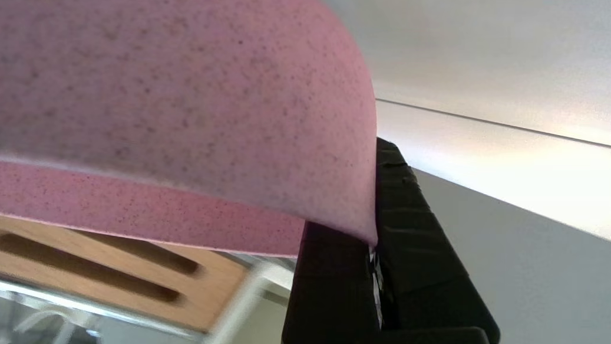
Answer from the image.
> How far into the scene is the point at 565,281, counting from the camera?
about 19.5 cm
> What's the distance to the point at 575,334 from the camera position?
about 18.0 cm
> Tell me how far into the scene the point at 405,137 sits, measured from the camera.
about 44.8 cm
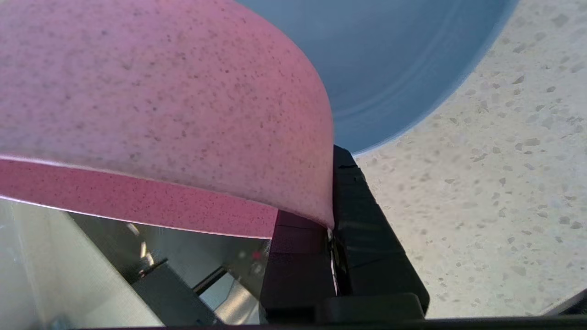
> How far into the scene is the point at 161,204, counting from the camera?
about 18.3 cm
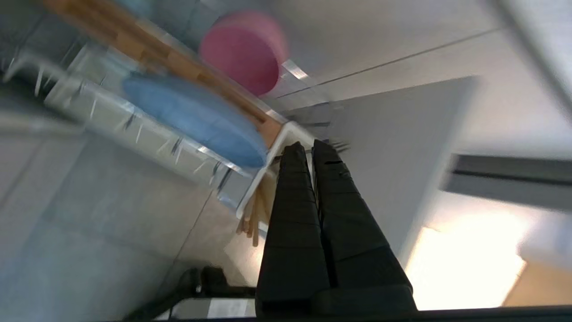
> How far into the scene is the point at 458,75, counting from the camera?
about 41.0 cm
